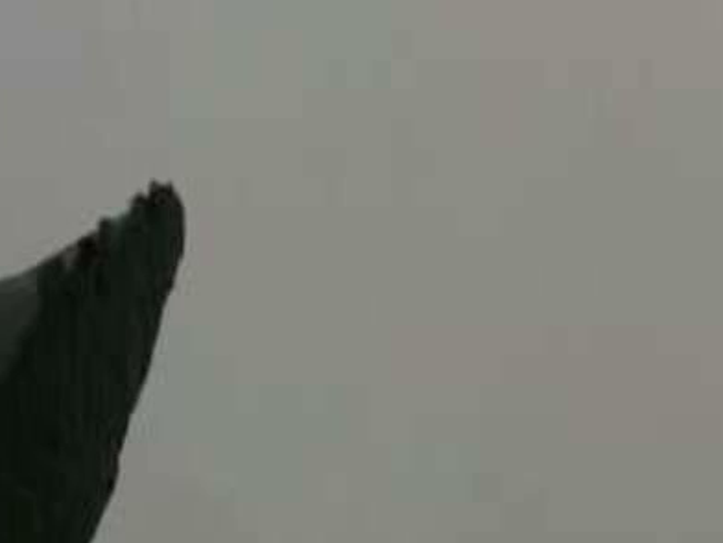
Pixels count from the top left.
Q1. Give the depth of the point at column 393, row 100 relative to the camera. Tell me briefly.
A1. The depth is 49.7 cm.

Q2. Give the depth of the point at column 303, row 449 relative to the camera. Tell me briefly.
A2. The depth is 56.1 cm.

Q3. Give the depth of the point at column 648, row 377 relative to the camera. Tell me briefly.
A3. The depth is 47.7 cm.

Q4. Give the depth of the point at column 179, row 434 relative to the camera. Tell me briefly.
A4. The depth is 59.0 cm.

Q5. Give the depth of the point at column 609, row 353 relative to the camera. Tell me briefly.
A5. The depth is 48.3 cm.

